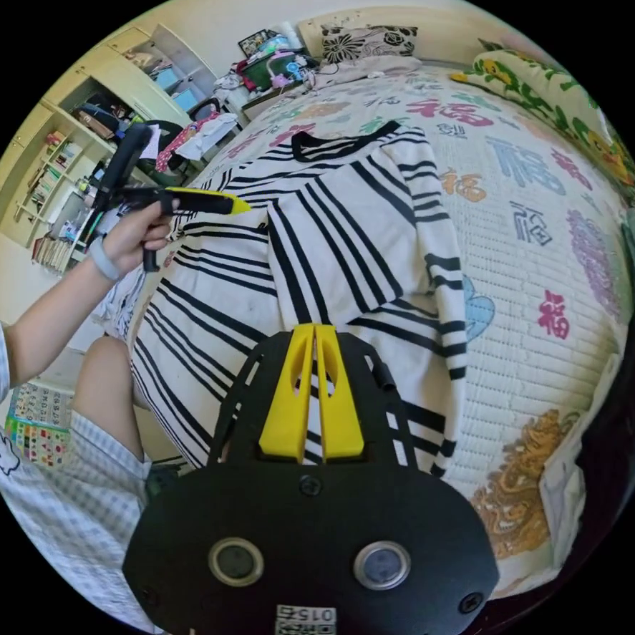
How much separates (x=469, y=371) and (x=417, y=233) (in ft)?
0.52

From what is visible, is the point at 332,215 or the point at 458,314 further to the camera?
the point at 332,215

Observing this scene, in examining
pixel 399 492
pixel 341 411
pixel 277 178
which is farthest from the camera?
pixel 277 178

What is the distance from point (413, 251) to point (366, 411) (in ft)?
0.65

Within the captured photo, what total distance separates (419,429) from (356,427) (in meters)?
0.13

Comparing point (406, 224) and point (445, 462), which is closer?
point (445, 462)

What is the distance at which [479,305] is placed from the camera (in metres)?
0.16

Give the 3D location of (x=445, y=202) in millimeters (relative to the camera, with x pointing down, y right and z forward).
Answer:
(-154, 168, 211)

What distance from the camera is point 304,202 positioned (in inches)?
11.27

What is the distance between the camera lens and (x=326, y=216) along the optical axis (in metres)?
0.26

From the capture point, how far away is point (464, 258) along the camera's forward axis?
7.25 inches

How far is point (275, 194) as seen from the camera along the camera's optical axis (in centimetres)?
34.1

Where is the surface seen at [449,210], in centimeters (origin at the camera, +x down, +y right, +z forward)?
(-14.0, 16.9, 20.6)

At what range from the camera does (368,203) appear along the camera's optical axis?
0.25m

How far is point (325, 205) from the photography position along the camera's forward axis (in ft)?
0.89

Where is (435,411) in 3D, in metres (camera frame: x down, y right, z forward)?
(0.083, 0.107, 0.150)

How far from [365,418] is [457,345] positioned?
13.5 cm

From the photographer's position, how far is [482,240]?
18.0cm

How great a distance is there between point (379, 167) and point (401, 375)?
0.31 metres

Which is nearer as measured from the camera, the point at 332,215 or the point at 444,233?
the point at 444,233

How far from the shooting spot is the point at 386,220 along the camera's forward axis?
0.23m

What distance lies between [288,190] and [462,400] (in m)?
0.40

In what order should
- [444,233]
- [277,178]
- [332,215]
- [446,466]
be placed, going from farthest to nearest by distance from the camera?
1. [277,178]
2. [332,215]
3. [444,233]
4. [446,466]
